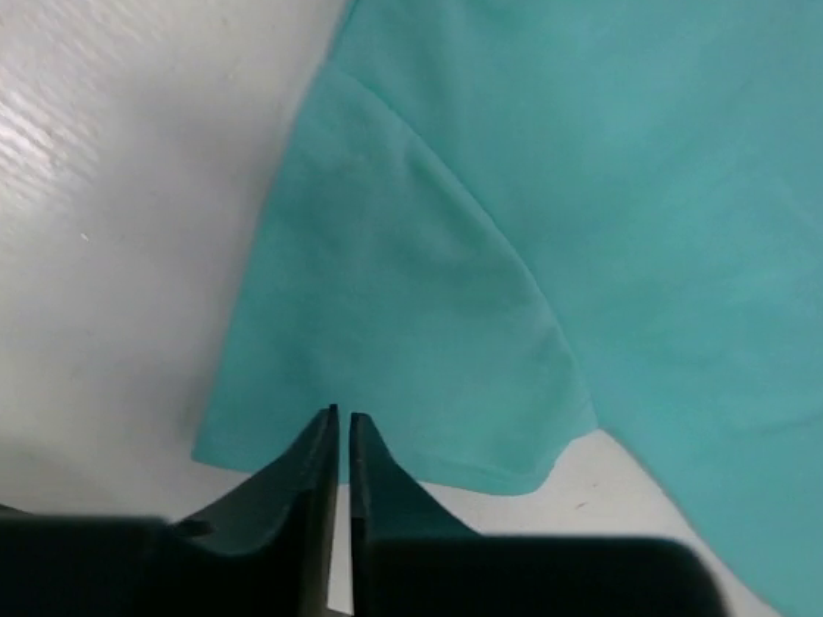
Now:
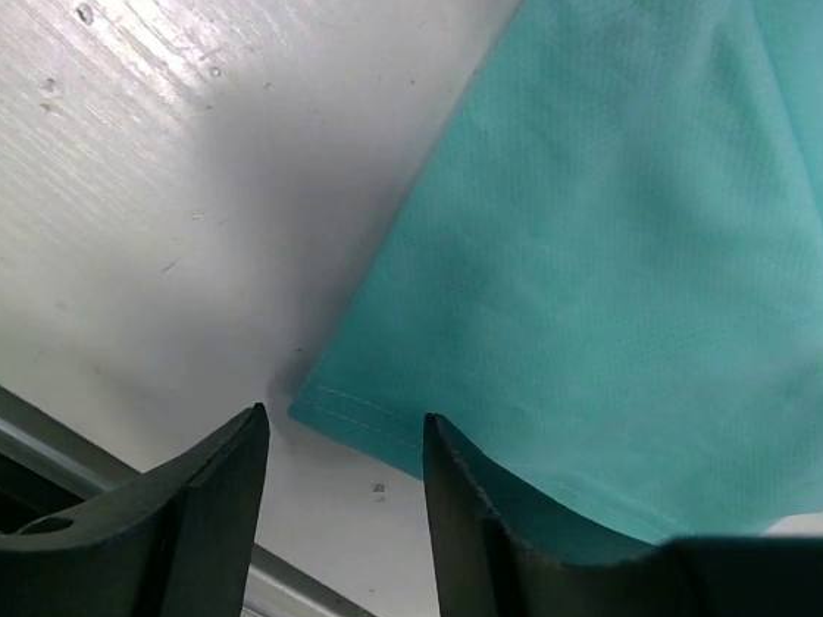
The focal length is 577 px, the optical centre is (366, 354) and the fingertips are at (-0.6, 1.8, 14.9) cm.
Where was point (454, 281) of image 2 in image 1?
[289, 335]
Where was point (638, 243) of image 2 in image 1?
[404, 282]
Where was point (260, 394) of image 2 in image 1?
[161, 447]
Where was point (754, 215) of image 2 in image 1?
[473, 252]
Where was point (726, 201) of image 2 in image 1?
[452, 247]
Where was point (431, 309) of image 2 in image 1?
[277, 358]
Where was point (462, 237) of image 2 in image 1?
[285, 304]
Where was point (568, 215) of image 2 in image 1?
[352, 277]
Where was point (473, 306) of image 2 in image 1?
[308, 350]
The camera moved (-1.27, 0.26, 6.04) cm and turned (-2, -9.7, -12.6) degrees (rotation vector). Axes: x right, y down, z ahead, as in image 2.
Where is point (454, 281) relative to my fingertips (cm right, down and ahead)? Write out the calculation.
Same point in image 1: (289, 335)
Lens distortion: small
With the camera's turn undone = (289, 335) rotated by (2, 9.7, 12.6) degrees = (394, 310)
Shift in x = 394 − 454 = -60 px
Pixels from centre = 394 − 366 = 28 px
Depth = (focal length × move right − pixels from centre × move ahead) / shift = (577 × (-1.27) − 28 × 6.04) / (-60) = (-732.79 − 169.12) / (-60) = -901.91 / (-60) = 15.0 cm
Right of the camera = (x − centre x) × depth / focal length = (454 − 366) × 15.0 / 577 = 2.3 cm
Down from the camera = (y − centre y) × depth / focal length = (281 − 354) × 15.0 / 577 = -1.9 cm
From the fingertips = (right, down, depth) − fingertips = (2.3, -1.9, 15.0) − (-0.6, 1.8, 14.9) = (2.9, -3.7, 0.1) cm
Is that point where the fingertips would close? no
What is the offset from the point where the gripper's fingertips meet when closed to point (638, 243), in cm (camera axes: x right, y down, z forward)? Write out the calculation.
Same point in image 1: (404, 282)
Lens distortion: small
With the camera's turn undone = (404, 282) rotated by (2, 9.7, 12.6) degrees = (522, 281)
Shift in x = 522 − 638 = -116 px
Pixels from centre = 522 − 366 = 156 px
Depth = (focal length × move right − pixels from centre × move ahead) / shift = (577 × (-1.27) − 156 × 6.04) / (-116) = (-732.79 − 942.24) / (-116) = -1675.03 / (-116) = 14.4 cm
Right of the camera = (x − centre x) × depth / focal length = (638 − 366) × 14.4 / 577 = 6.8 cm
Down from the camera = (y − centre y) × depth / focal length = (243 − 354) × 14.4 / 577 = -2.8 cm
From the fingertips = (right, down, depth) − fingertips = (6.8, -2.8, 14.4) − (-0.6, 1.8, 14.9) = (7.4, -4.6, -0.5) cm
Is that point where the fingertips would close? no
